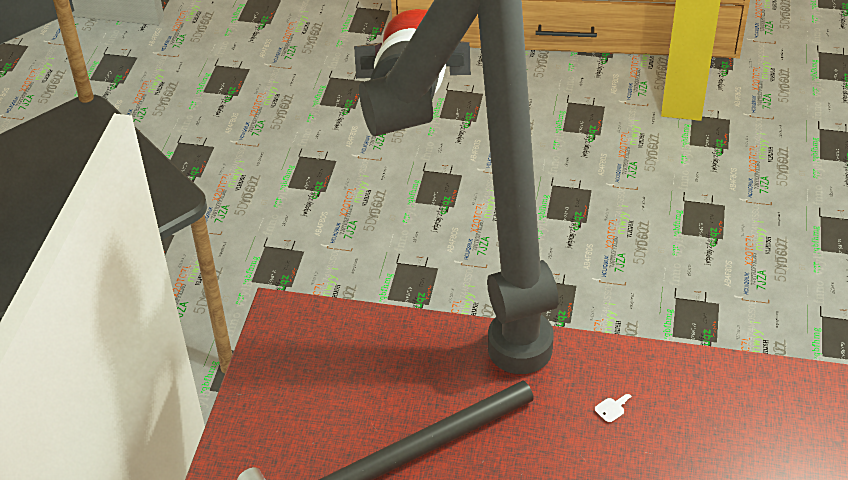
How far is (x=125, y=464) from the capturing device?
5.116 ft

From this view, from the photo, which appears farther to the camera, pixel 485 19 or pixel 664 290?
pixel 664 290

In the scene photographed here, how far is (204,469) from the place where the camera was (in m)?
1.415

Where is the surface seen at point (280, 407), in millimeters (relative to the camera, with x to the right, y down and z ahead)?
(-156, 182, 1469)

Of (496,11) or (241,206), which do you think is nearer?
(496,11)

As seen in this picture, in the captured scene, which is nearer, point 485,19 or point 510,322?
point 485,19

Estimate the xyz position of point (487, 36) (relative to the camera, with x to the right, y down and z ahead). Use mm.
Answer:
(60, -191, 1269)

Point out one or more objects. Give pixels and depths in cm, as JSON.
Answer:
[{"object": "key", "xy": [611, 409], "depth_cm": 145.1}]

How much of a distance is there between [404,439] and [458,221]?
62.44 inches

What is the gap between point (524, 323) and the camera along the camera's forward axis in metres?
1.451

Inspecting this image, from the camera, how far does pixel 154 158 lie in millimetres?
2450

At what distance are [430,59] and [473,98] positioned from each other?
198.0 cm

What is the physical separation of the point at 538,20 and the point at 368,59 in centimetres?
183.5

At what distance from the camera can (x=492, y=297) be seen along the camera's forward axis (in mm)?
1452

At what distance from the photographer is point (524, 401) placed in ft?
4.746

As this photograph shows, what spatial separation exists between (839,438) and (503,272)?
39.5 centimetres

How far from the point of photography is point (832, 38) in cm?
339.2

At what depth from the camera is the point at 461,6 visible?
4.120ft
